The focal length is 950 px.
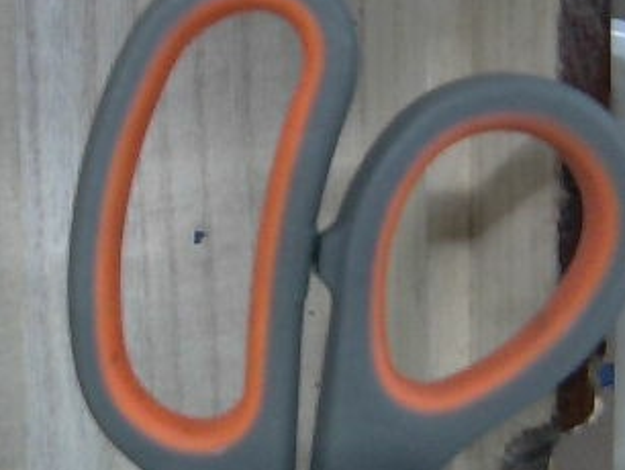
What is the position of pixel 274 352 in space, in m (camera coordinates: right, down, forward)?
(-0.005, 0.017, 0.135)

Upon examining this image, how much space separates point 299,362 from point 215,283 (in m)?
0.077

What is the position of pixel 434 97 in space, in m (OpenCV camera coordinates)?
(0.016, -0.019, 0.133)

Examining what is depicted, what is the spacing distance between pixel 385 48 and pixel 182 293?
0.068 metres

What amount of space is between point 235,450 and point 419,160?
4.8 cm

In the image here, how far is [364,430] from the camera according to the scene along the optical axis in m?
0.135

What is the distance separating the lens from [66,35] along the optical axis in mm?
198

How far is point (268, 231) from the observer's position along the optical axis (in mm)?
135

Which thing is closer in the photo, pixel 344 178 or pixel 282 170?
pixel 282 170

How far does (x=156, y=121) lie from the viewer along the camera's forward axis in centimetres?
20.4

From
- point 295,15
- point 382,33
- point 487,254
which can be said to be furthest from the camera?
point 382,33

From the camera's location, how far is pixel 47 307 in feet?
0.662

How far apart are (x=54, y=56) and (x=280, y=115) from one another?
0.050m

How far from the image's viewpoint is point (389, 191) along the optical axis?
0.434ft

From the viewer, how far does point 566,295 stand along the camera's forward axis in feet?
0.457

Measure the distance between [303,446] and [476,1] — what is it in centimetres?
8.3

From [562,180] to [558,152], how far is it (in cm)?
1.4

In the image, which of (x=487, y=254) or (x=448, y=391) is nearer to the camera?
(x=448, y=391)

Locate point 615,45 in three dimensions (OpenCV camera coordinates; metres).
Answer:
(0.057, -0.036, 0.187)

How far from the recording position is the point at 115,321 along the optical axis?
136 mm

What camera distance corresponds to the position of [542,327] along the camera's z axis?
14.0 cm

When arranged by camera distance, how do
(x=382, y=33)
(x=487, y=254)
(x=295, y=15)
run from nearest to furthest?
1. (x=295, y=15)
2. (x=487, y=254)
3. (x=382, y=33)

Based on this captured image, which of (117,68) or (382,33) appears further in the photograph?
(382,33)
